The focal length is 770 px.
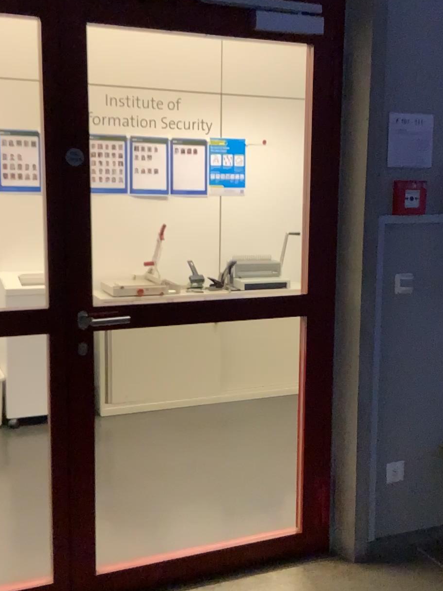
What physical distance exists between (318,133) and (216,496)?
6.24 ft

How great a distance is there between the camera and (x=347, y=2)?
2887mm

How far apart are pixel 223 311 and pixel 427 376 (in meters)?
0.93

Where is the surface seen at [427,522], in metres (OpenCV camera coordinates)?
(0.90, 0.99, 3.34)

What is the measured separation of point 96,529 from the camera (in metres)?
3.36

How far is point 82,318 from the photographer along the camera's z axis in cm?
272

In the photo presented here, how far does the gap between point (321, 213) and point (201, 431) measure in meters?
2.17

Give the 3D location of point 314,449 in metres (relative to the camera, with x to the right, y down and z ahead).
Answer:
(0.38, 0.63, 3.17)

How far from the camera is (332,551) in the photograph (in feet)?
10.6

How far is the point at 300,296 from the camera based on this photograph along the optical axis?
309 cm

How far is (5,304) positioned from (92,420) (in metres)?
0.53

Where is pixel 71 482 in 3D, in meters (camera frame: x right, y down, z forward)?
(-0.54, 0.67, 2.80)

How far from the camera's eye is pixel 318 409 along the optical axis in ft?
10.3

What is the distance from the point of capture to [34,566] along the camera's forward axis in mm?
3188

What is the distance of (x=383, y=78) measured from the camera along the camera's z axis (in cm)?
293

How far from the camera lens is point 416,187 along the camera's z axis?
3063mm
